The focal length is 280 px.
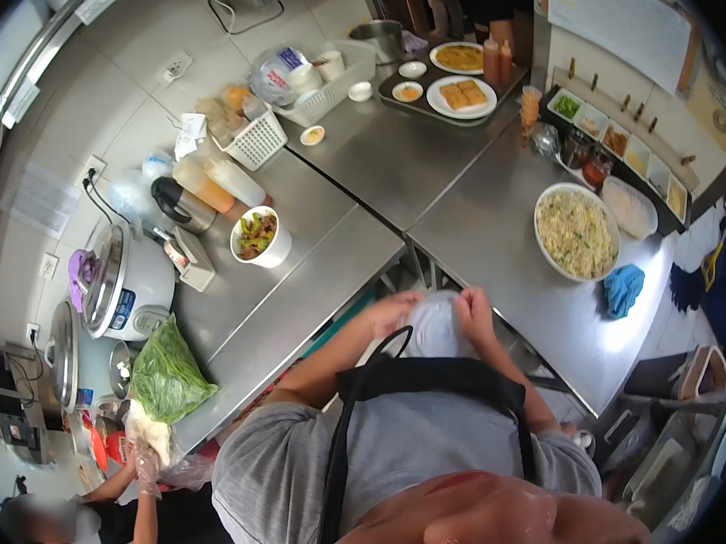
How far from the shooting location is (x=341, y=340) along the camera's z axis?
43.7 centimetres

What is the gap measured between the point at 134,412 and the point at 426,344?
3.053ft

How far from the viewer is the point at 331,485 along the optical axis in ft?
0.516

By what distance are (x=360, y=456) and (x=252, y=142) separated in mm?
765

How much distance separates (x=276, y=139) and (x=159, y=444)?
3.208 ft

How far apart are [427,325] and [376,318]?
0.085m

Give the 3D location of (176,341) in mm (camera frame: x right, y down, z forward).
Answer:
(-486, 185, 592)

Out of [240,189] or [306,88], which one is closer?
[240,189]

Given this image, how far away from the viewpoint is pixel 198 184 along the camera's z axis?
2.019ft

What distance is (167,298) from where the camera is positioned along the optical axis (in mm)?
659

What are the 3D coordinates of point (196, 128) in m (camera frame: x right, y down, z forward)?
(-0.473, -0.414, 0.614)

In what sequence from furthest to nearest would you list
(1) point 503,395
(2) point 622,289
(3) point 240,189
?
(3) point 240,189 > (2) point 622,289 > (1) point 503,395

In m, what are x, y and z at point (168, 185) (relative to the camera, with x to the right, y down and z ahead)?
(-0.533, -0.238, 0.601)

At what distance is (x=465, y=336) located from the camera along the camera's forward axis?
0.439 meters

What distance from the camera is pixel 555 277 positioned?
18.78 inches

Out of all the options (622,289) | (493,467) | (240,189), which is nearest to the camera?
(493,467)

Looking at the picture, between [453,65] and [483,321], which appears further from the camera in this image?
[453,65]

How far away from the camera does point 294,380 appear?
37.1 centimetres

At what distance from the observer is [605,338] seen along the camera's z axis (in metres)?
0.379

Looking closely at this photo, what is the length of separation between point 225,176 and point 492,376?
2.096 feet

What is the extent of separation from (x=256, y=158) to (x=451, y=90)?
584 mm

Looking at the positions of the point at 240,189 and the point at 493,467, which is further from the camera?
the point at 240,189

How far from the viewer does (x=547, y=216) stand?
433mm
